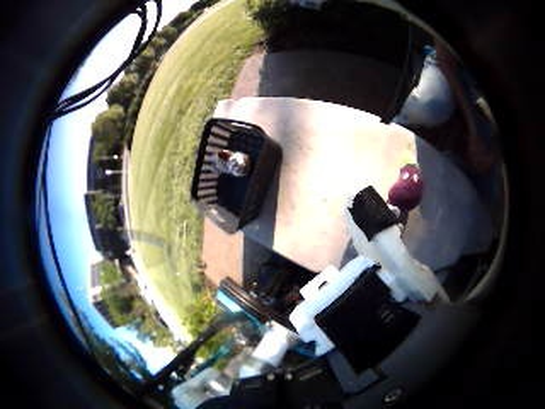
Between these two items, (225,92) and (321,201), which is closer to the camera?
(321,201)

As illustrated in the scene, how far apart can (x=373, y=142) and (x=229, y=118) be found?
0.601 metres

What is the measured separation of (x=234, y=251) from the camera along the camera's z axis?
1.389m

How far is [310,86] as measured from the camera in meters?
0.767

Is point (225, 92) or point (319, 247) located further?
point (225, 92)

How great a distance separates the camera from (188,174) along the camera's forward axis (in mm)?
1630

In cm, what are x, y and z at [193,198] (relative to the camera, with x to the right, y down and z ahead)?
(-33.6, -1.4, 50.8)

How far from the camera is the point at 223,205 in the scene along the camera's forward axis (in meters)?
0.588

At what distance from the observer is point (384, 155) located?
293 millimetres

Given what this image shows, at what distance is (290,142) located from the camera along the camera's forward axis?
1.381 ft

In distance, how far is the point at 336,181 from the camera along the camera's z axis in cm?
37.1

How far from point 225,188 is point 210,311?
2.033 meters

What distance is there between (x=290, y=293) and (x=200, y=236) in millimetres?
1598

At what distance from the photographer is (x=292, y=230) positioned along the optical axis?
0.463 m

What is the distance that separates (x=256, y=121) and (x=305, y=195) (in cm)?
35.4

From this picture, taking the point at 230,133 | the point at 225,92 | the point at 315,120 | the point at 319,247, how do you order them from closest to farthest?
the point at 315,120 < the point at 319,247 < the point at 230,133 < the point at 225,92

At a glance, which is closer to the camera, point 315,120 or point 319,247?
point 315,120

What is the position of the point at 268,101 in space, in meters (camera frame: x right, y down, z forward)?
(-0.010, -0.405, 0.438)

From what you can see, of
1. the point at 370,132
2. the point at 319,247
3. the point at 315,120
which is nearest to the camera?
the point at 370,132

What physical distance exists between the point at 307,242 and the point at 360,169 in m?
0.301

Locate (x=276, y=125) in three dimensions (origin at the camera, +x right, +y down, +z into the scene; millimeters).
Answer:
(22, -283, 435)

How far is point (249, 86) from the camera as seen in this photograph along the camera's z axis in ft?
3.398

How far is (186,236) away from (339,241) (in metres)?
2.261
